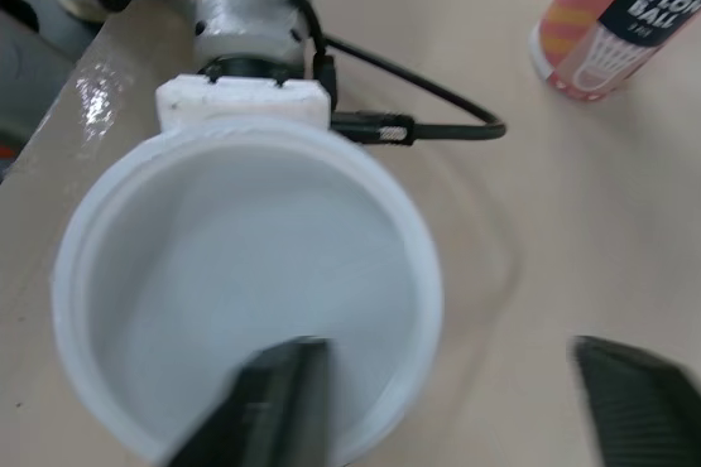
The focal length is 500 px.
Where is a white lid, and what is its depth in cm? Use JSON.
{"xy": [248, 332], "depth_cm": 10.3}
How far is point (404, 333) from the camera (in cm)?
9.9
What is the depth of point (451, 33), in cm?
27.5
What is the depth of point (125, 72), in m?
0.230
